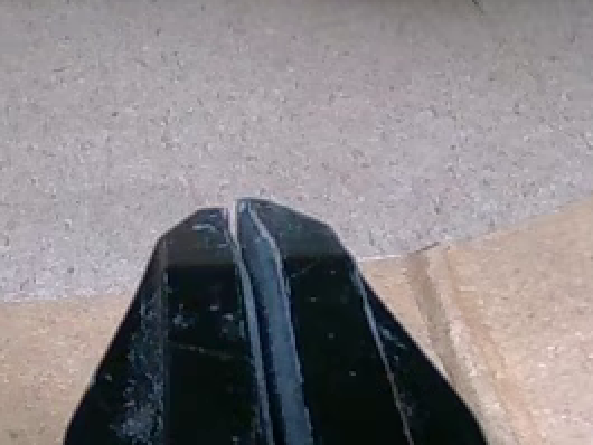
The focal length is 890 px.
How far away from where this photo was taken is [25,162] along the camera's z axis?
0.551 ft

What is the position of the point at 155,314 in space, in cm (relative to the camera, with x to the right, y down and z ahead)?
(-1.2, 0.8, 7.5)

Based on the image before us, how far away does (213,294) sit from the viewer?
0.078 m

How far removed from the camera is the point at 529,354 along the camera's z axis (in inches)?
5.36

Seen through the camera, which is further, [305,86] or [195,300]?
[305,86]

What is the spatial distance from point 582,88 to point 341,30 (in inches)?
2.10

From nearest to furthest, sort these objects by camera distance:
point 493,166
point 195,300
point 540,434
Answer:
point 195,300, point 540,434, point 493,166

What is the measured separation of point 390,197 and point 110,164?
53mm

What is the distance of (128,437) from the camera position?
66 mm

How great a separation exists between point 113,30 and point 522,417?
0.124 meters

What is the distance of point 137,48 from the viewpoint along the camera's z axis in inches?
7.73

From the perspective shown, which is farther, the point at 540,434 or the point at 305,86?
the point at 305,86

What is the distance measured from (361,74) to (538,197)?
0.046 meters

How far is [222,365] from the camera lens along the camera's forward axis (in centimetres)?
7.0

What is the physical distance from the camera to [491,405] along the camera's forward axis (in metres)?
0.130

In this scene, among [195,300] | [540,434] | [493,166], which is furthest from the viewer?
[493,166]

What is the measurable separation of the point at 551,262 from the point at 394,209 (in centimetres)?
2.7

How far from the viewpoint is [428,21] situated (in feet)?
0.697

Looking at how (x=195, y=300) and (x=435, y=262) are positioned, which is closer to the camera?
(x=195, y=300)

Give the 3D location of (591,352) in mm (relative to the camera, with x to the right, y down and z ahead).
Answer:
(42, 18, 137)

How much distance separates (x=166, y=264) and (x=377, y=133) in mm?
105

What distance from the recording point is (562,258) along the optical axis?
15.0cm

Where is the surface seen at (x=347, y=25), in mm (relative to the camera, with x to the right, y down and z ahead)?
(12, -47, 209)
